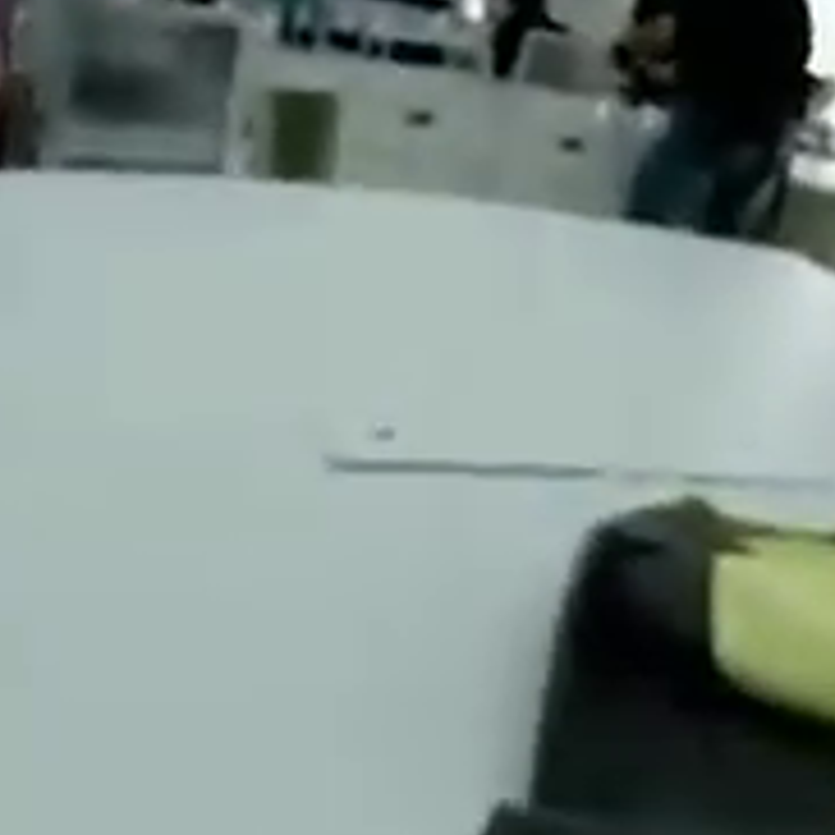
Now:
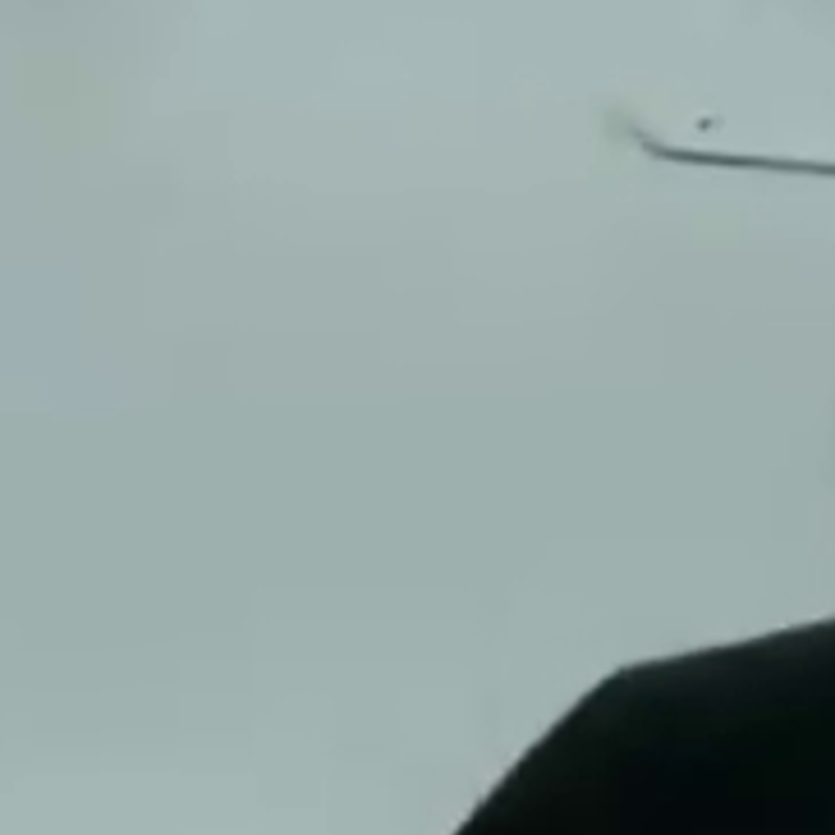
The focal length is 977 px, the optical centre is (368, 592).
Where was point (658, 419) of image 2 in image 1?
[245, 694]
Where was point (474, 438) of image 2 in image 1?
[98, 703]
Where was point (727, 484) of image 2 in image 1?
[284, 744]
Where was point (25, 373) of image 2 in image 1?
out of view
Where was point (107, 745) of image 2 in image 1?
out of view
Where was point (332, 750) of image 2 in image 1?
out of view
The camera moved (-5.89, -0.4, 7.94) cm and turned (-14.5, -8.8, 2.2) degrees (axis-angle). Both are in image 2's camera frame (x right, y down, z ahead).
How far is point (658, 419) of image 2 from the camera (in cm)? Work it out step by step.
Same point in image 1: (245, 694)
Lens distortion: too large to triangulate
Depth by eye ≈ 21.5 cm
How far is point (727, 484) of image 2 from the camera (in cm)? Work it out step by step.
Same point in image 1: (284, 744)
Lens distortion: too large to triangulate
Depth by eye ≈ 20.2 cm
